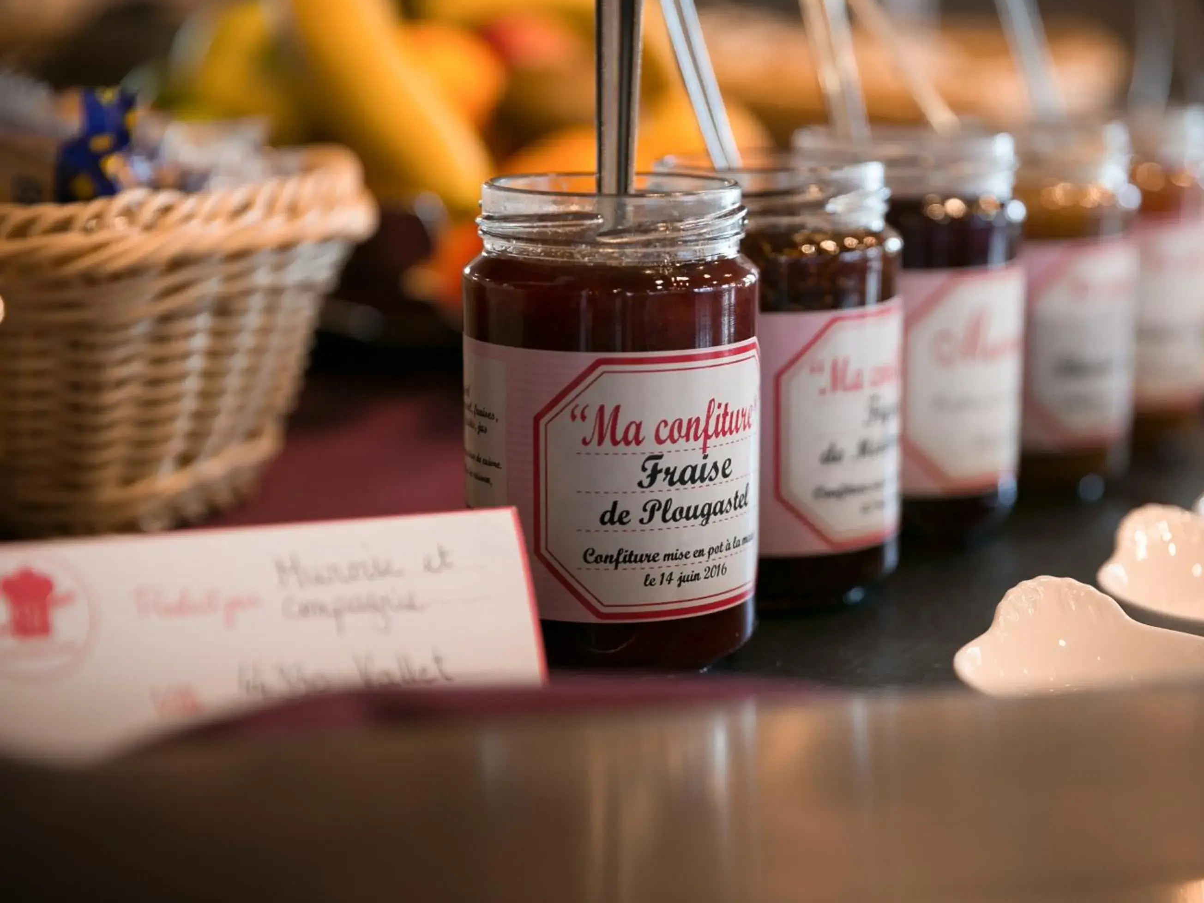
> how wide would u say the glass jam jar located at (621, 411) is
7.3 centimeters
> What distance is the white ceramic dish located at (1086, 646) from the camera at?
56.1 centimeters
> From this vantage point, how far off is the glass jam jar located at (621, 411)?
53.0 centimeters
